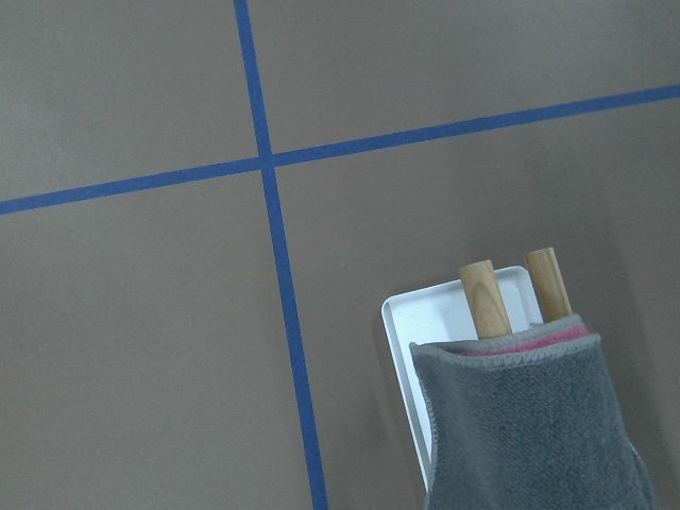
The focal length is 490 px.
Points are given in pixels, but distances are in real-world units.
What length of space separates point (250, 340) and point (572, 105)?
0.961 feet

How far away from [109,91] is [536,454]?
1.222 ft

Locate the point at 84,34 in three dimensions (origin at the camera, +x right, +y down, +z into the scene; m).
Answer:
(-0.200, -0.174, 0.384)

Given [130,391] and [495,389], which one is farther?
[130,391]

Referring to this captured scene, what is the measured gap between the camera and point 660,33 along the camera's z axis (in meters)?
0.376

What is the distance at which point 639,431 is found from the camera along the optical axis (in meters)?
0.334

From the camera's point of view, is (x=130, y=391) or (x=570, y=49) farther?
(x=570, y=49)

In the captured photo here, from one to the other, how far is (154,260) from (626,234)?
0.339 metres

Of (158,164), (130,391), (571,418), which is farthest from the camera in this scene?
(158,164)

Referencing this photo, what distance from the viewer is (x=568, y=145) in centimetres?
36.4

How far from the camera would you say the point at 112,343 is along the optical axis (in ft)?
1.143

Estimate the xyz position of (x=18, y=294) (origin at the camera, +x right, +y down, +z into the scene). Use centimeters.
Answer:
(-23.1, 2.7, 35.4)

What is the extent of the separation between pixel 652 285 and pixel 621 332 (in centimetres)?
4.1

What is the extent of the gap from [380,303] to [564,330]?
14.8cm

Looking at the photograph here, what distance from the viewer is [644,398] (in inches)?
13.27

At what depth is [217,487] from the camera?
333 mm

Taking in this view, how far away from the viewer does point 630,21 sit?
1.241 ft

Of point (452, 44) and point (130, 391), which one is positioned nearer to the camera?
point (130, 391)

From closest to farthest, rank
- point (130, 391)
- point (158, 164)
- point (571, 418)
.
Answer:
point (571, 418) < point (130, 391) < point (158, 164)

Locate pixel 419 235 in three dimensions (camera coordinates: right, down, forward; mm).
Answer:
(57, -16, 356)

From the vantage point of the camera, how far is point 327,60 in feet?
1.238

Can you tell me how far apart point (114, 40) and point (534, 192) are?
1.116 ft

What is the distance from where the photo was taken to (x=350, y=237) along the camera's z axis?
357 mm
